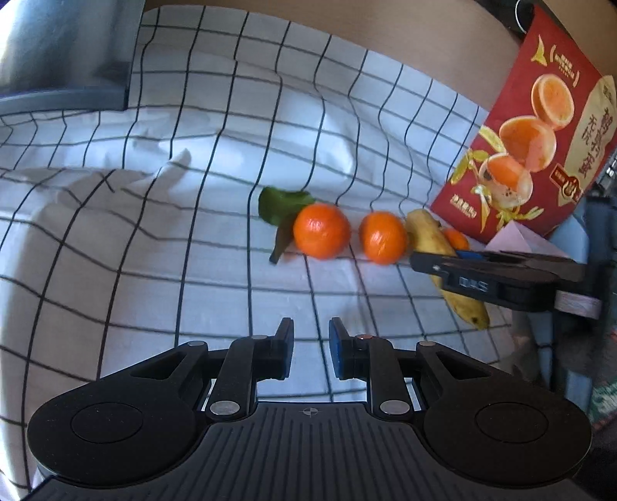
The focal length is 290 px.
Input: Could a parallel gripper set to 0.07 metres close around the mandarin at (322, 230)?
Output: yes
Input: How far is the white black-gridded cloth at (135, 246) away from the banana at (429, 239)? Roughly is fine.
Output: The distance separating the white black-gridded cloth at (135, 246) and the banana at (429, 239) is roughly 0.25 metres.
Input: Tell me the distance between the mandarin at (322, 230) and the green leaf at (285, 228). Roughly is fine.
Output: Going straight from the mandarin at (322, 230) to the green leaf at (285, 228) covers 0.03 metres.
